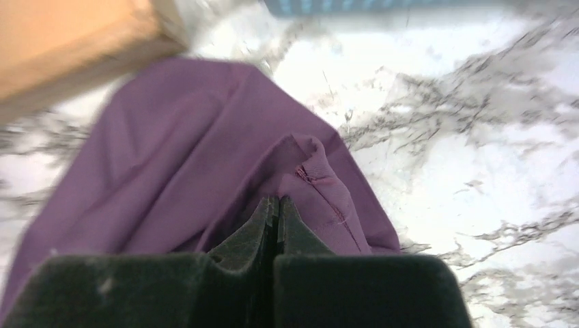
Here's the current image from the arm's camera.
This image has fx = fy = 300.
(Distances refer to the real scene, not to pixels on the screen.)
the point at 114,100 → the point at 317,165 length: 0.186 meters
measured depth of the point at 141,212: 0.242 meters
lens-to-point at 485,301 distance: 0.275 meters
the point at 166,80 → the point at 141,212 length: 0.111 meters
distant one of the point at 317,165, the point at 114,100: the point at 114,100
3D dist the point at 450,57 to the point at 485,301: 0.226 meters
